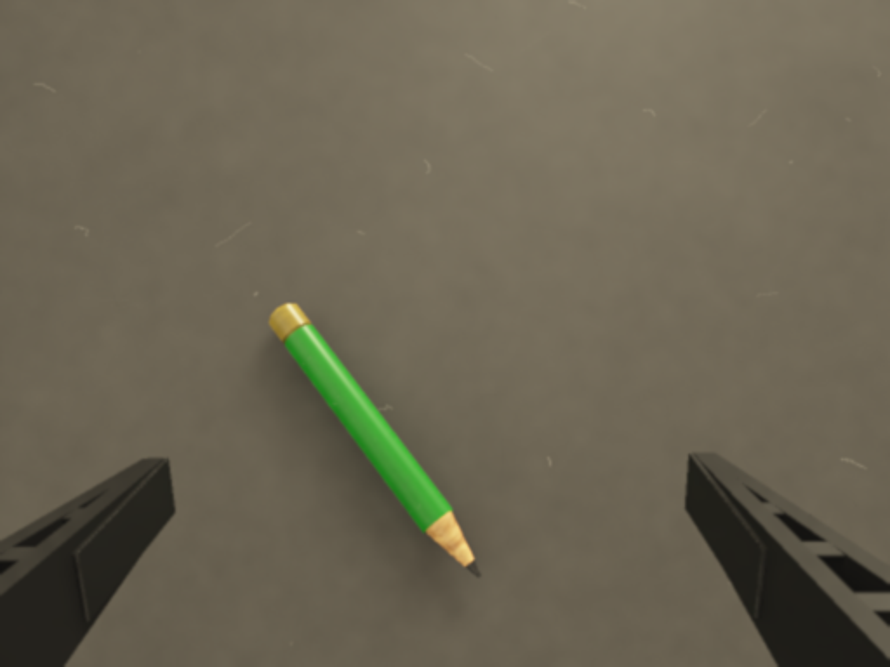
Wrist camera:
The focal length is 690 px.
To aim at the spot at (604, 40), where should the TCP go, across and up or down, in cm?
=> 6.5 cm to the right and 10.5 cm up.
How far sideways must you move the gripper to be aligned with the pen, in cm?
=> 1.8 cm to the left.
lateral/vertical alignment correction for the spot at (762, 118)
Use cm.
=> 12.7 cm to the right and 7.3 cm up.
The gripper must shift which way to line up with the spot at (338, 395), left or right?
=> Left.
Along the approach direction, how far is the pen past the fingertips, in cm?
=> 5.9 cm.
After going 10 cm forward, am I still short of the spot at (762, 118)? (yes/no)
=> Yes.
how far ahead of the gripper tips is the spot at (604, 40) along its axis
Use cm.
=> 18.9 cm.
